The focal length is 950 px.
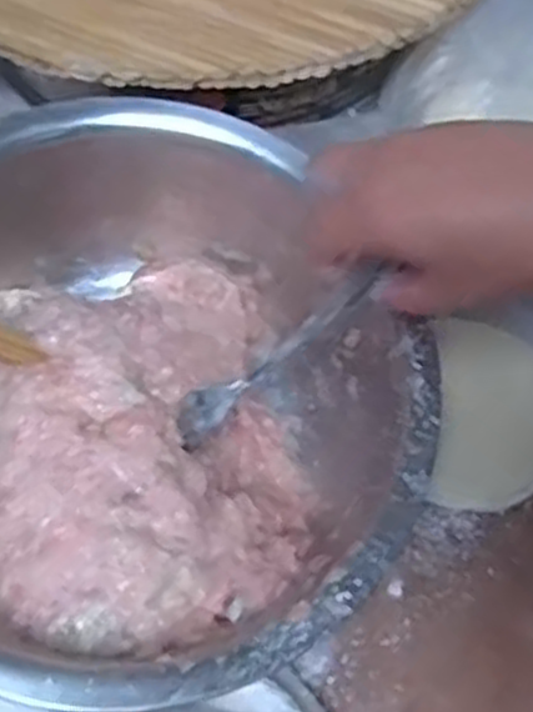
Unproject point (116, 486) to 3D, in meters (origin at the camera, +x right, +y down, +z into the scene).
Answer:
(-0.070, 0.060, 0.445)

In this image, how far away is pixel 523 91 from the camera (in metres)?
0.542

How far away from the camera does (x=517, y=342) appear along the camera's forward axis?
546 millimetres

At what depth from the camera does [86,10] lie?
19.63 inches

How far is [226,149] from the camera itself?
47.0 centimetres

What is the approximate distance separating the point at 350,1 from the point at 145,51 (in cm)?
11.2

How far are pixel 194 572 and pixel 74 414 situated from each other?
0.092 metres

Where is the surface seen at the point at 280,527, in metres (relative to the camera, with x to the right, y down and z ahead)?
(0.006, 0.083, 0.474)

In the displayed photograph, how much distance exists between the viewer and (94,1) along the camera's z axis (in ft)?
1.647

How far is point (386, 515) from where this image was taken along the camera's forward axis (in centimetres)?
40.0

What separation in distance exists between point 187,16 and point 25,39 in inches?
3.41

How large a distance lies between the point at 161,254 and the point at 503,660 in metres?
0.276

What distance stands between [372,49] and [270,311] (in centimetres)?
14.9

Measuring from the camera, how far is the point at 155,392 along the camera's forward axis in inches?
18.55

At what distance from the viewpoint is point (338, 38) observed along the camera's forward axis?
488 millimetres

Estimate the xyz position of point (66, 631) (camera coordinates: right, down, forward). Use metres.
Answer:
(-0.087, 0.119, 0.419)

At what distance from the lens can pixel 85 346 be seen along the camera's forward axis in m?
0.457

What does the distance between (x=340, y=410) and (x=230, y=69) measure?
7.21 inches

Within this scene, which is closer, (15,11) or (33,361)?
(33,361)
